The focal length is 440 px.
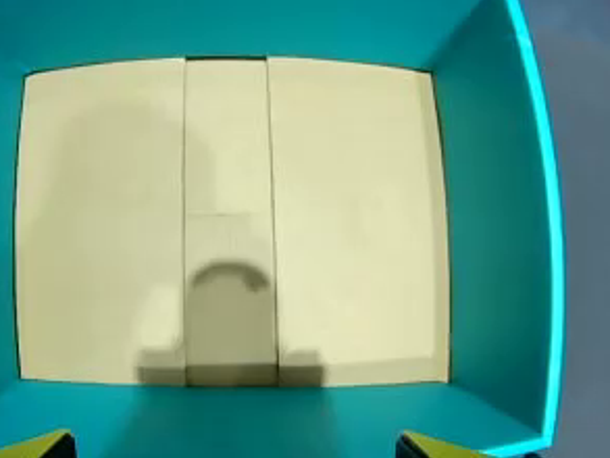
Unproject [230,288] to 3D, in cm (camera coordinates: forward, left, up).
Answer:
(32.4, 5.6, -4.4)

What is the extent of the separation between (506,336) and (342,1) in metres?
0.25

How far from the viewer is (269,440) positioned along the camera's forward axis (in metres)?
0.23

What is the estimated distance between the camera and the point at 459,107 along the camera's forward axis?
32.8cm

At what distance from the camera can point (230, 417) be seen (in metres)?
0.26

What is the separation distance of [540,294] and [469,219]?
0.10 m

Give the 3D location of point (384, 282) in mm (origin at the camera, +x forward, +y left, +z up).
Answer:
(342, -62, -41)

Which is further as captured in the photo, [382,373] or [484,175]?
[382,373]

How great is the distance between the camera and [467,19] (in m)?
0.29

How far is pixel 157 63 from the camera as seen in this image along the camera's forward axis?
0.33 metres

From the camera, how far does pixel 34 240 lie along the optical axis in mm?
305

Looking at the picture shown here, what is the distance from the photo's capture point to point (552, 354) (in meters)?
0.21

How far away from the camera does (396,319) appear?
34.0 cm

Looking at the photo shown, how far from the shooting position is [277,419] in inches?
10.05

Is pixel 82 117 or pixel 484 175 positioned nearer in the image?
pixel 484 175

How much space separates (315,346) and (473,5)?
282mm

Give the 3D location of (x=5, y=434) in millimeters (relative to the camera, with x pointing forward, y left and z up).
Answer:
(192, 172, -116)

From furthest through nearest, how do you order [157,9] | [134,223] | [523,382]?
[134,223]
[157,9]
[523,382]

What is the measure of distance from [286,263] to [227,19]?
0.616ft

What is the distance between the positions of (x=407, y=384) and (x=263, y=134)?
22.8 cm

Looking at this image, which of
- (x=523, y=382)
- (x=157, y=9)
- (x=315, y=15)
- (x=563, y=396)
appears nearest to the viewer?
(x=523, y=382)

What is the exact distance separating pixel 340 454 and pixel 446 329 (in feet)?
0.57

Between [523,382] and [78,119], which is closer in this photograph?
[523,382]
